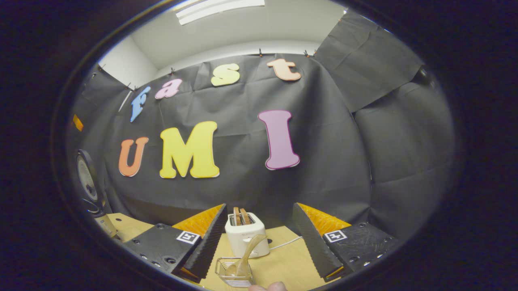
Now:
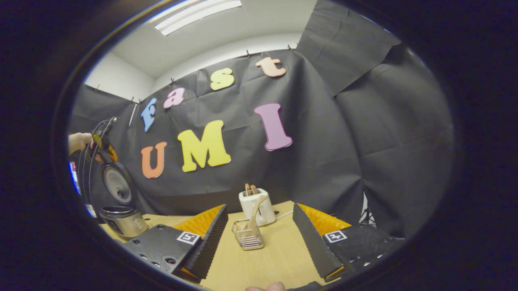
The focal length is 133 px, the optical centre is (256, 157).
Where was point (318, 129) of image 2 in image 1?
[330, 148]
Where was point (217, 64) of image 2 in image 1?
[224, 59]
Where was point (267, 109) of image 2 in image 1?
[274, 116]
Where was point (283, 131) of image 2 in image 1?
[290, 147]
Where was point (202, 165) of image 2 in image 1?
[183, 174]
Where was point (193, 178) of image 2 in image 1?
[171, 186]
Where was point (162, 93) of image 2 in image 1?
[159, 82]
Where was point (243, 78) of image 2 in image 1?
[250, 77]
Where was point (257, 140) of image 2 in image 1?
[257, 154]
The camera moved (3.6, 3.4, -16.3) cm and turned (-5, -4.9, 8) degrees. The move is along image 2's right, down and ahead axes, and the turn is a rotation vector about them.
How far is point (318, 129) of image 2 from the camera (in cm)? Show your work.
In image 1: (330, 148)
Lens distortion: too large to triangulate
Depth: about 69.0 cm
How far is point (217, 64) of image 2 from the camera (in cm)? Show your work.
In image 1: (224, 59)
Lens distortion: too large to triangulate
Depth: about 87.2 cm
